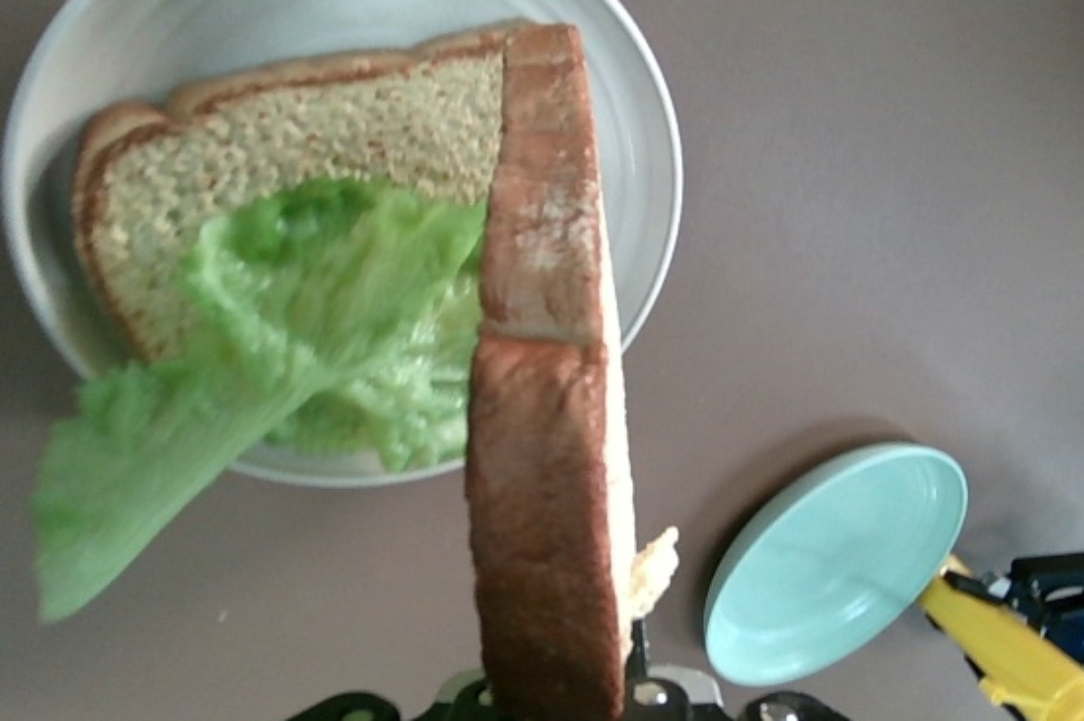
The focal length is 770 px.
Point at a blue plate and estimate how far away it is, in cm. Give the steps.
Position in the image: (848, 546)
Edges: (708, 653), (959, 465)
Span in the image = √((959 − 708)² + (653 − 465)²) = 314 px
True span ≈ 19.5 cm
Distance = focal length × true span / span in the image = 770 × 19.5 / 314 = 47.8 cm
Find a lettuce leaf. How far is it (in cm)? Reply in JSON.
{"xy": [312, 280], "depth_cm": 22.8}
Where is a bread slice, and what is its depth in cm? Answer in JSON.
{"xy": [408, 117], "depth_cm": 22.7}
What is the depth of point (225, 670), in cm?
33.8
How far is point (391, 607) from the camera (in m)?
0.363
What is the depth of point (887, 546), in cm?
52.6
